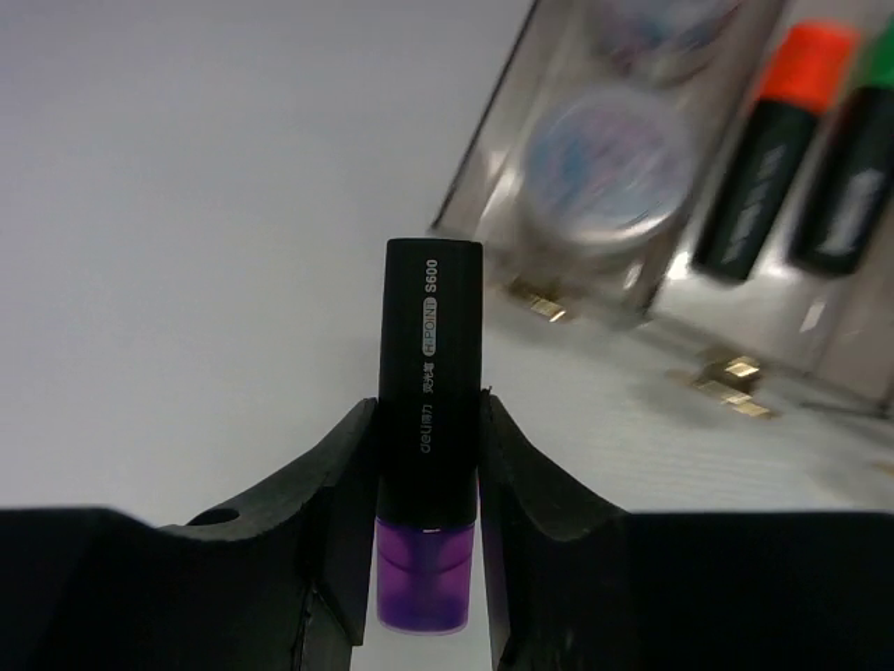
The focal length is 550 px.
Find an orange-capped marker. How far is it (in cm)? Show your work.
Position in the image: (808, 69)
Endpoints: (744, 134), (801, 161)
Size in the image = √((801 - 744)² + (161 - 134)²) = 63 px
Actual size ≈ 2.4 cm
Distance = focal length × actual size / size in the image = 550 × 2.4 / 63 = 21.0 cm
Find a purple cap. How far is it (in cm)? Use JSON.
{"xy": [423, 565], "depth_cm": 14.5}
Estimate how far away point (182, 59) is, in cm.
27.7
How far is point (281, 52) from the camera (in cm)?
26.9
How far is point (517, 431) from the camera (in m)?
0.118
